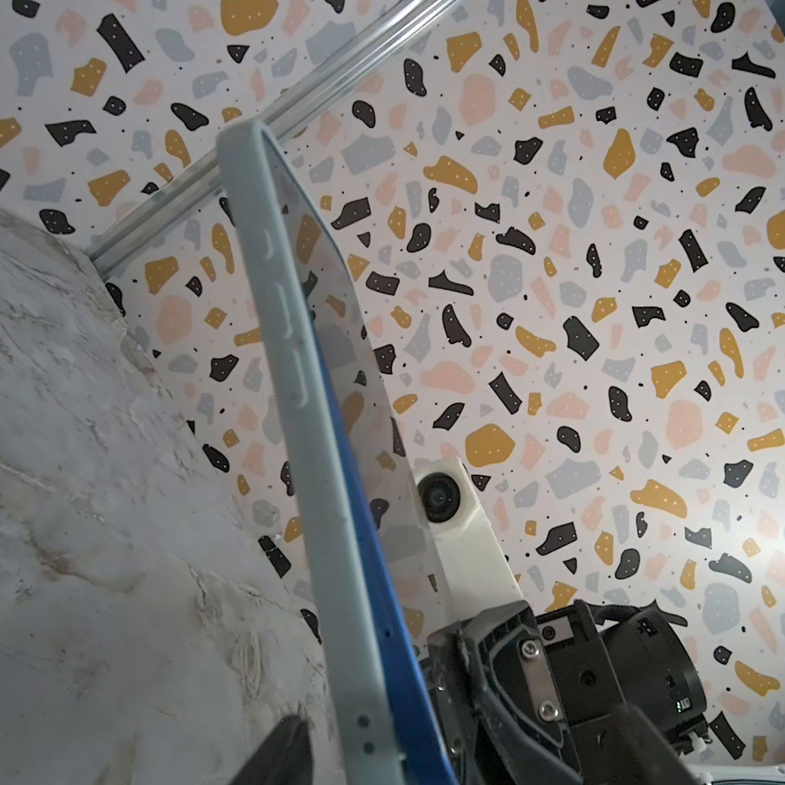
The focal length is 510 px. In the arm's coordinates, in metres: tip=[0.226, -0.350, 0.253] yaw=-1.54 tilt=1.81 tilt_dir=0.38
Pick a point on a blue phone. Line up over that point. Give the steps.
Blue phone: at (369, 541)
Spot straight below the gripper: (425, 771)
Offset right in the image: about -0.038 m
Offset up in the image: about 0.008 m
Image right, in the arm's axes = (cos(yaw), sin(yaw)) = (cos(-1.54), sin(-1.54)) = (0.031, -1.000)
Image up, in the arm's axes = (-sin(yaw), cos(yaw)) = (1.000, 0.031)
Move = offset right * image right + offset up * image up = -0.038 * (0.031, -1.000) + 0.008 * (1.000, 0.031) = (0.007, 0.038) m
Goal = tip + move = (0.226, -0.350) + (0.007, 0.038) = (0.233, -0.312) m
Distance to move = sqrt(0.007^2 + 0.038^2) = 0.039 m
Lined up to begin with (within 0.02 m)? 0.039 >= 0.02, so no
